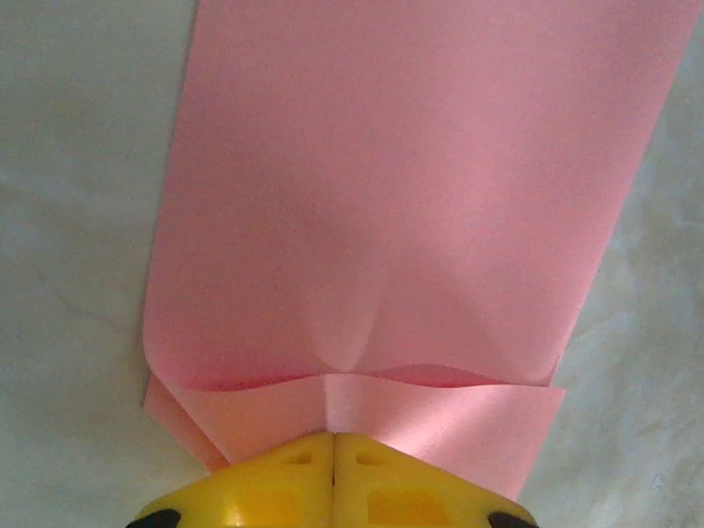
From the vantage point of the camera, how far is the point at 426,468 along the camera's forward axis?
75 millimetres

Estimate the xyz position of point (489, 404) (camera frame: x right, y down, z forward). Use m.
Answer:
(0.032, 0.033, 0.118)

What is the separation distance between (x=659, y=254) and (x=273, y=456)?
123 millimetres

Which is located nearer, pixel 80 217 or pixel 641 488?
pixel 80 217

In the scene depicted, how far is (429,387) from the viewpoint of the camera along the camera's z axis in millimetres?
103

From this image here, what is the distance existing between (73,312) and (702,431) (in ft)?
0.862

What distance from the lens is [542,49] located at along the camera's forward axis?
91 millimetres

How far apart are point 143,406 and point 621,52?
0.111 meters

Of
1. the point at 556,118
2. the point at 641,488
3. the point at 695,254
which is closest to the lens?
the point at 556,118

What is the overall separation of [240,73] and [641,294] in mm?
132

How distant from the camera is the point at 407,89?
78 mm

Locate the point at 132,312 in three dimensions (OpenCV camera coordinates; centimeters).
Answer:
(-2.9, 0.6, 6.4)

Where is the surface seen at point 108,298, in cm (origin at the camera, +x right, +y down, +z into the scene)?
(-3.1, 0.4, 6.2)

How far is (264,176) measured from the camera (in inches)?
2.69

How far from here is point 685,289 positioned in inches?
6.39

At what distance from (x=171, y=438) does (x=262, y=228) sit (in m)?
0.035

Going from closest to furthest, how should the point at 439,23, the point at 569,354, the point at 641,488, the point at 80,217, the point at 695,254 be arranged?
the point at 80,217 < the point at 439,23 < the point at 569,354 < the point at 695,254 < the point at 641,488

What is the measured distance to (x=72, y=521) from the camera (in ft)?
0.224

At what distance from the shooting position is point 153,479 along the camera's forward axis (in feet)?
0.242

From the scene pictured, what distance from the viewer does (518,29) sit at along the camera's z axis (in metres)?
0.087

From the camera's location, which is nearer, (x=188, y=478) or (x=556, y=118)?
(x=188, y=478)

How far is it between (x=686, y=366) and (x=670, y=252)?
0.217ft

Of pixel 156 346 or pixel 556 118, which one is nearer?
pixel 156 346
